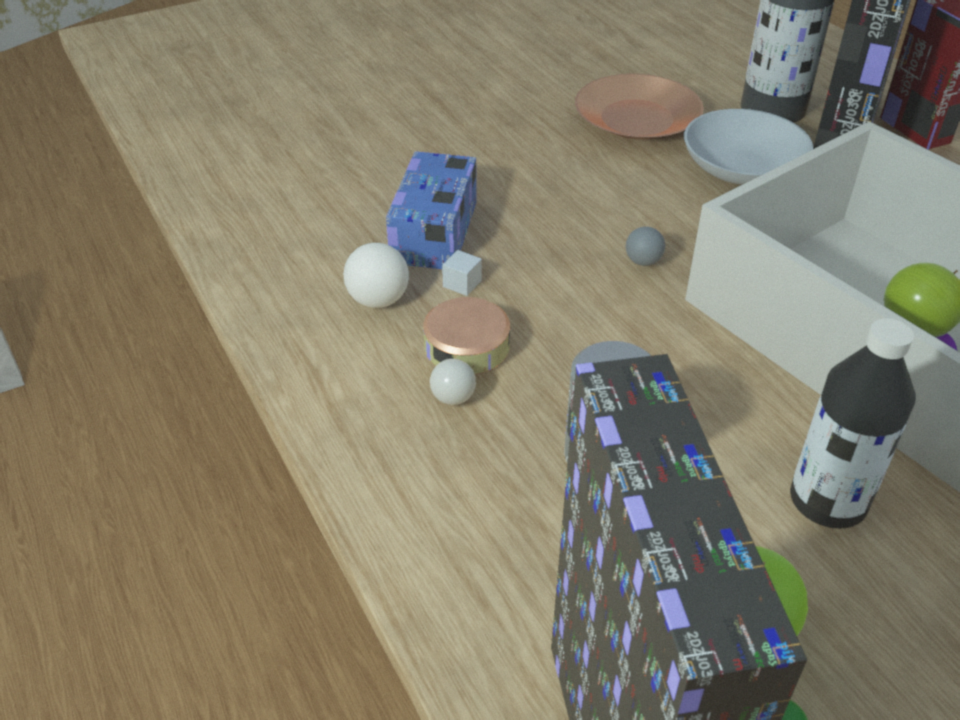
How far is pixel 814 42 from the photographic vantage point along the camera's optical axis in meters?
1.24

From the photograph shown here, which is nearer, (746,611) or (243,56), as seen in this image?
(746,611)

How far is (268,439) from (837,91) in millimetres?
1089

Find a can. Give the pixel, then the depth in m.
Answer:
[467, 333], 0.956 m

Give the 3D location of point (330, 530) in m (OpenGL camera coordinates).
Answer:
(-0.125, -0.143, -0.829)

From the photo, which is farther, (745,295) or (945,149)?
(945,149)

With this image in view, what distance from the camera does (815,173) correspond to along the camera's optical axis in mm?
1045

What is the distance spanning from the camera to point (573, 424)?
0.57 meters

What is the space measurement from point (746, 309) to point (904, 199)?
25.0 cm

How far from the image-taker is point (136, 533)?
1.60m

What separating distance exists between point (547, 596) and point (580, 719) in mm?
132

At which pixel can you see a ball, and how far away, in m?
(452, 381), 0.905 m

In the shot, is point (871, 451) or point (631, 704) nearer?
point (631, 704)

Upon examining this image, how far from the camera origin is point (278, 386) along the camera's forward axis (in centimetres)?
95.3

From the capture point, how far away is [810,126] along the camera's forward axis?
130.4 centimetres

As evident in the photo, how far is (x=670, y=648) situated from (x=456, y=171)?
2.523 ft

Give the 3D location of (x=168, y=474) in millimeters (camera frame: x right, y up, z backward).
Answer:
(-533, -196, -1696)

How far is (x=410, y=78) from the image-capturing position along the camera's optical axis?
1.40m

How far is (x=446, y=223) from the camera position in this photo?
1.04 meters
